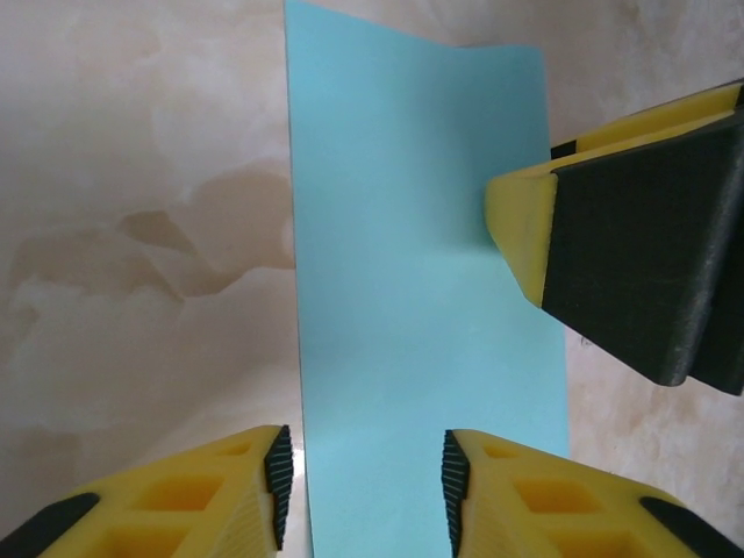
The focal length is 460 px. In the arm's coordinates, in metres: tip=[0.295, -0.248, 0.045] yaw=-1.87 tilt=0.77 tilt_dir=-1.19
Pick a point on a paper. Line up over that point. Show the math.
Paper: pixel (424, 342)
Spot straight below the gripper: (295, 414)
Gap right in the picture ≈ 0.044 m
Gap up in the picture ≈ 0.016 m
Picture right, in the arm's axes = (cos(yaw), sin(yaw)) = (cos(-1.87), sin(-1.87)) = (-0.295, -0.956)
Picture up, in the arm's axes = (-sin(yaw), cos(yaw)) = (0.956, -0.295)
Move = gap right × picture right + gap up × picture up = 0.044 × (-0.295, -0.956) + 0.016 × (0.956, -0.295) = (0.002, -0.047) m
Target = tip + move = (0.295, -0.248) + (0.002, -0.047) = (0.297, -0.295) m
Length of the move = √(0.002² + (-0.047)²) = 0.047 m
Lined up before moving (within 0.02 m)? 0.047 ≥ 0.02, so no
